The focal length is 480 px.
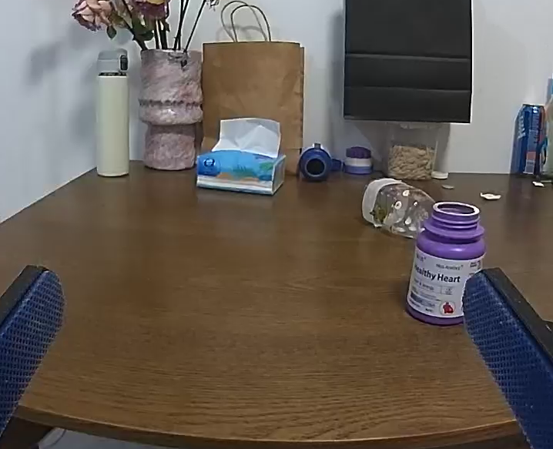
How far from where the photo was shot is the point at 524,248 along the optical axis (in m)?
0.577

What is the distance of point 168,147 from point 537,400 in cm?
90.2

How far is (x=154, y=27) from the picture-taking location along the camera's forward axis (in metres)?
0.830

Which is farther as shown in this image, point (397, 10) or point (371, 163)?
point (371, 163)

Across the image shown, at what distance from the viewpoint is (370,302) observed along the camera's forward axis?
445 millimetres

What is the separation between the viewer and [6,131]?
3.352ft

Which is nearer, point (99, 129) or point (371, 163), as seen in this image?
point (99, 129)

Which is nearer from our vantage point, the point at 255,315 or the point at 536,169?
the point at 255,315

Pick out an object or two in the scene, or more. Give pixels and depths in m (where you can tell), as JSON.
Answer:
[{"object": "clear glass cup", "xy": [390, 206]}, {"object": "purple jar", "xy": [448, 264], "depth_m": 0.381}, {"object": "brown table", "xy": [189, 297], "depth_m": 0.440}]

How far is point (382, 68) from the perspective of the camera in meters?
0.851

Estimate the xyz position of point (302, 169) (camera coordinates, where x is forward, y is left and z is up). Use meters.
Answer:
(0.897, -0.049, 0.105)

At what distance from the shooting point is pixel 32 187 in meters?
1.068

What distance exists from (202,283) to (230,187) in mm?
352

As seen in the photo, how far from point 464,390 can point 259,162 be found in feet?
1.795

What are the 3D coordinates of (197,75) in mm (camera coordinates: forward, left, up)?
(902, 158, 294)

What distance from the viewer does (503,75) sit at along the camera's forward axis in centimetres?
96.5

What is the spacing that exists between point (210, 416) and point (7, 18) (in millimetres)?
1071

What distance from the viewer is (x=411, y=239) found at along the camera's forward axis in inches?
23.93
